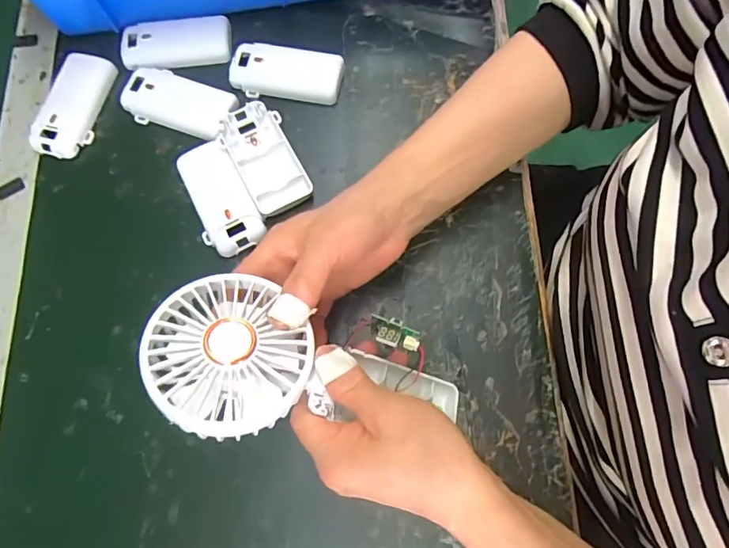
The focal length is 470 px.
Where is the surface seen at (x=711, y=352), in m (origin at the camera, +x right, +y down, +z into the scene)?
(0.140, 0.032, 0.191)

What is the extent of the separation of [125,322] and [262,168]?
156 millimetres

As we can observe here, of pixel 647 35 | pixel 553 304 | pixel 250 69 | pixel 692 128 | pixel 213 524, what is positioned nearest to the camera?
pixel 692 128

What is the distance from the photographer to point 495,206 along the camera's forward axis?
36.4 centimetres

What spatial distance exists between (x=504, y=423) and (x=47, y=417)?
32.4 centimetres

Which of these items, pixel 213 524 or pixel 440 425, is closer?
pixel 440 425

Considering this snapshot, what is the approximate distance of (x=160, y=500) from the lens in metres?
0.32

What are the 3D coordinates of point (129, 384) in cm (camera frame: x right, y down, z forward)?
(-17.1, 8.0, 34.2)

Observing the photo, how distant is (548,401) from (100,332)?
32.8 cm

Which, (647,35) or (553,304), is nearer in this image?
(647,35)

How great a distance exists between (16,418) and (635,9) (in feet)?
1.58

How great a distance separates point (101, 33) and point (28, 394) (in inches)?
12.61

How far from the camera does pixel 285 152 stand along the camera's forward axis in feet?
1.22

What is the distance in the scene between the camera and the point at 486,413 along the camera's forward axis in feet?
1.06

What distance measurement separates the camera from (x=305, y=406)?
25.9 cm

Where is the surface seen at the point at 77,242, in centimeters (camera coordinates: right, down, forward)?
(-22.5, -2.5, 37.0)

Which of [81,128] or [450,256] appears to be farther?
[81,128]

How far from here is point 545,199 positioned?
548mm

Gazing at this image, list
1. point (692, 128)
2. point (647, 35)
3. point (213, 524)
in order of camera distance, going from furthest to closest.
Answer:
1. point (213, 524)
2. point (647, 35)
3. point (692, 128)

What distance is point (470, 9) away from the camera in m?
0.41

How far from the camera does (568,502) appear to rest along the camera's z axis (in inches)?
12.29

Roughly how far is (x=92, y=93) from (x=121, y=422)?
0.905 feet

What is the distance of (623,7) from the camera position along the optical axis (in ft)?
0.91
